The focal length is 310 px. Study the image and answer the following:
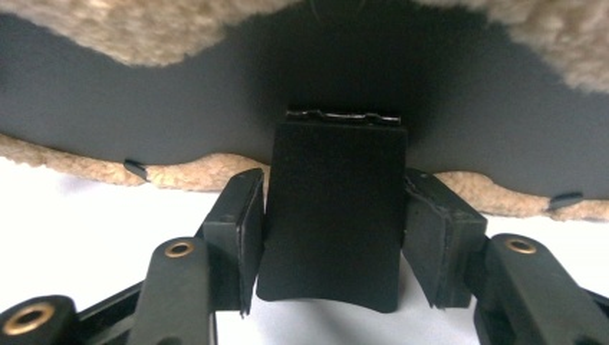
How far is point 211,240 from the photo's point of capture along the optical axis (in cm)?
6.9

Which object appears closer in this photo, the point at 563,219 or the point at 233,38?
the point at 233,38

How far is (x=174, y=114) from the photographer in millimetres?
116

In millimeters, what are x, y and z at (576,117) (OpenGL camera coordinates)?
(83, 17, -94)

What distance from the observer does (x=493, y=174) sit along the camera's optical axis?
0.420 feet

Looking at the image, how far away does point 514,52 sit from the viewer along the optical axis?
0.253ft

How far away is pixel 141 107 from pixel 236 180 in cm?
5.3

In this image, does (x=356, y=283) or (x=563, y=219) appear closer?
(x=356, y=283)

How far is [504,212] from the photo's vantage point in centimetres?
13.1

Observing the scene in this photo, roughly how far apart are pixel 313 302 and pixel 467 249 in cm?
6.5

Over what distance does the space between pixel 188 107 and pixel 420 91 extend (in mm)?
78

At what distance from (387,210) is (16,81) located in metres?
0.131

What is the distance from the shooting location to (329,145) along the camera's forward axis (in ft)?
0.279

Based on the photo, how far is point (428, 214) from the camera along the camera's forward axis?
0.251 ft

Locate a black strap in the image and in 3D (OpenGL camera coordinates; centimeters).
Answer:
[331,216], at (0.8, -1.2, -8.7)

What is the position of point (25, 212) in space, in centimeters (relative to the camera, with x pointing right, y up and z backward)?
(-12.6, -1.8, -14.0)

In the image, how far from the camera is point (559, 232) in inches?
5.30

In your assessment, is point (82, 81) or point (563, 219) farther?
point (563, 219)
